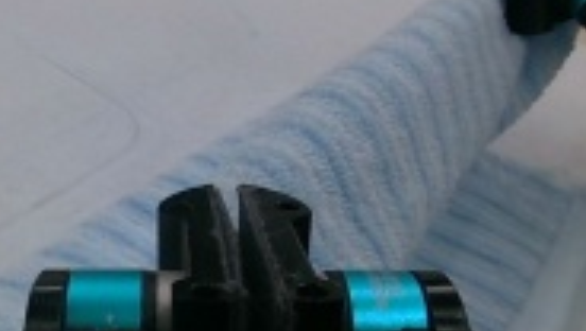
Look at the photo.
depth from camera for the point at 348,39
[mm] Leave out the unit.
424
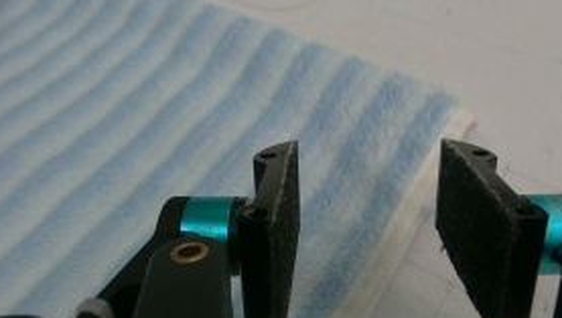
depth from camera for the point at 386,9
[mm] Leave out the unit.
207
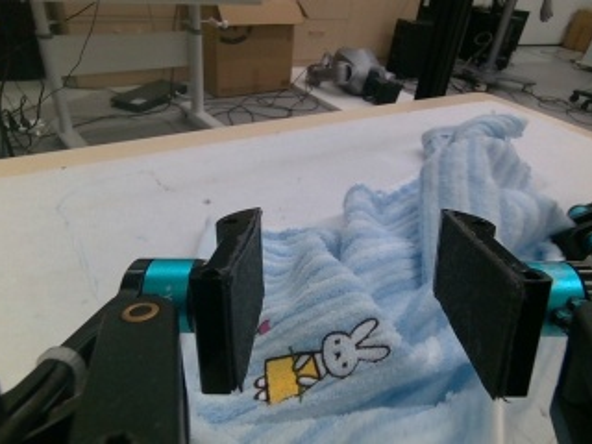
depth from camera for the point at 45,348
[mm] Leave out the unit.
191
